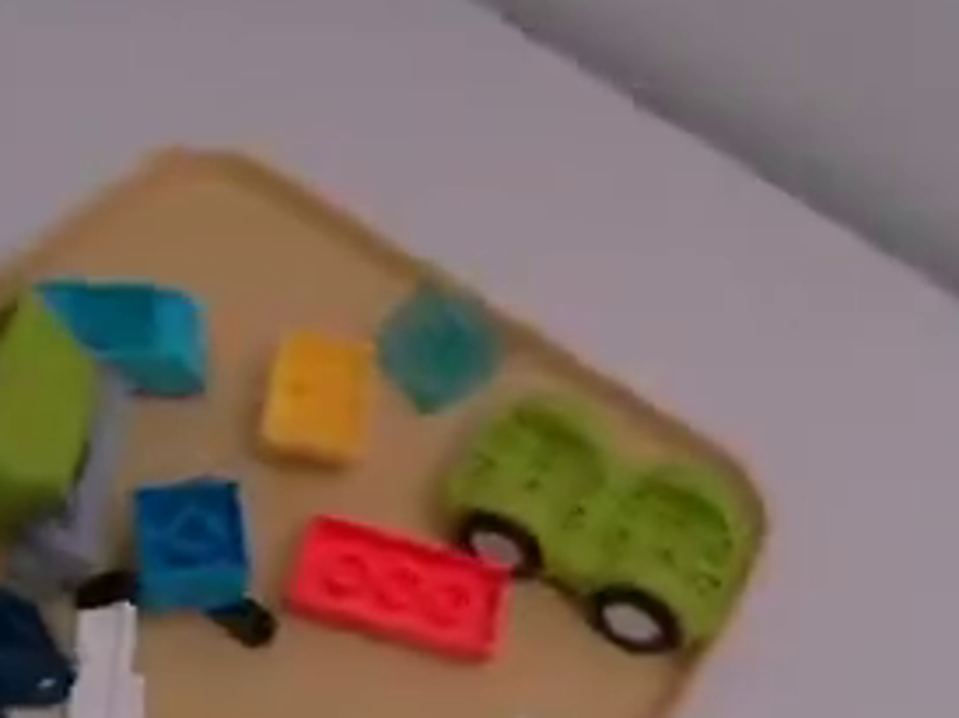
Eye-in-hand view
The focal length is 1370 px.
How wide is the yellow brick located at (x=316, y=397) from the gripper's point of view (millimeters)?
35 mm
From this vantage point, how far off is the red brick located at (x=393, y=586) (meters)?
0.422 m
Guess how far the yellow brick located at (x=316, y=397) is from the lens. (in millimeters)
446 mm
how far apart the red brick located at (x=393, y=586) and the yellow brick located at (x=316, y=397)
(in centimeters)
6.8 cm
